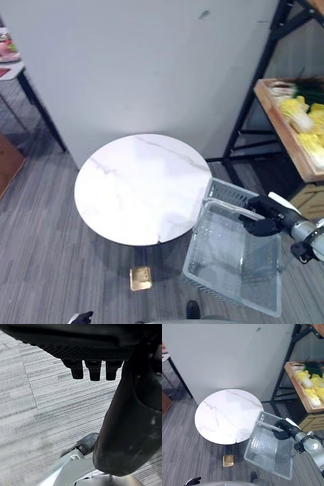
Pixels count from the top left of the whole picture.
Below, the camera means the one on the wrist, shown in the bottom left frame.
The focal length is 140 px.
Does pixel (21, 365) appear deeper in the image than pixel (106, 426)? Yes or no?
Yes

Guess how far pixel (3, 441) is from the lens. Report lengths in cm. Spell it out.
Sixty-three centimetres

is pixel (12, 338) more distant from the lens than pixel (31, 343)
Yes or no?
Yes

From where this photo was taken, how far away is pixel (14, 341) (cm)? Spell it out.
Sixty-nine centimetres

